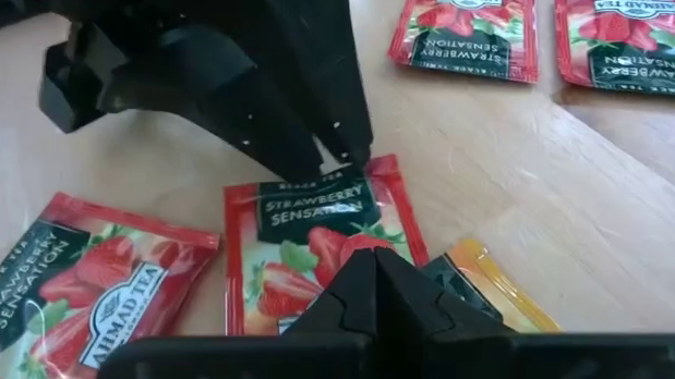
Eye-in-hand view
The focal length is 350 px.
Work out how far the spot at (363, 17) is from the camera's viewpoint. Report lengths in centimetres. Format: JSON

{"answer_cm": 18.6}

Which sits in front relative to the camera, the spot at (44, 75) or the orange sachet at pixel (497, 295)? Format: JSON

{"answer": "orange sachet at pixel (497, 295)"}

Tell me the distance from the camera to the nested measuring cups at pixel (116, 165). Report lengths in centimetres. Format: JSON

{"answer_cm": null}

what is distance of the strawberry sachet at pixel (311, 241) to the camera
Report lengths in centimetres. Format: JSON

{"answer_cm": 11.8}

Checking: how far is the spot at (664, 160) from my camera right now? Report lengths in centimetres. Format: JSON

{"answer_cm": 12.1}

